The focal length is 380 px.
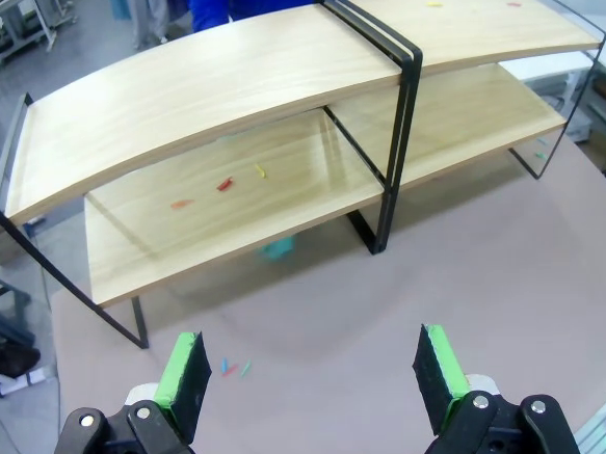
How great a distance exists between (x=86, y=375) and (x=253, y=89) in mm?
515

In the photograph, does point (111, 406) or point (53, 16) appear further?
point (53, 16)

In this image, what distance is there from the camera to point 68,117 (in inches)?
13.41

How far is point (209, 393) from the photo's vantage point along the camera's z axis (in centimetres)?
50.2

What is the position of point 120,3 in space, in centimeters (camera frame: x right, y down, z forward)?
(-163.4, -201.7, 268.8)

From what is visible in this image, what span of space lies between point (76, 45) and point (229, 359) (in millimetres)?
3709

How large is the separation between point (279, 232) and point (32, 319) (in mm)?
1649

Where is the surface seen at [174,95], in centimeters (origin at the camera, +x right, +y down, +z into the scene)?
(-12.4, -12.8, 33.6)

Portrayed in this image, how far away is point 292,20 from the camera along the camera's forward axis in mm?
411

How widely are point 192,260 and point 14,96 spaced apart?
3499 mm

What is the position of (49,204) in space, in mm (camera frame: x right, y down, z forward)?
(-226, -22, 284)

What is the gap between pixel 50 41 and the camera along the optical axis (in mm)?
3021

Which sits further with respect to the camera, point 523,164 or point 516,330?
point 523,164

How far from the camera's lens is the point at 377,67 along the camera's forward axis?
0.34m

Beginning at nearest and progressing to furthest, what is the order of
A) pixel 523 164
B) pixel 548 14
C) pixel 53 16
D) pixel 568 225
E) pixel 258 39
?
pixel 258 39
pixel 548 14
pixel 568 225
pixel 523 164
pixel 53 16

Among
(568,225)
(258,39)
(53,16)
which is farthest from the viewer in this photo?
(53,16)

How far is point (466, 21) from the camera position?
0.41 meters

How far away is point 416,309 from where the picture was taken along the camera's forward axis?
1.831ft

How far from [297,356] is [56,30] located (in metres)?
4.66

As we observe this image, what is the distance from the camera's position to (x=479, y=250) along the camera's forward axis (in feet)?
1.99

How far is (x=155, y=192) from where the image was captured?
1.670ft

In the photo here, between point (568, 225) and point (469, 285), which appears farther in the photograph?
point (568, 225)

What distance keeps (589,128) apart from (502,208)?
70.81 inches
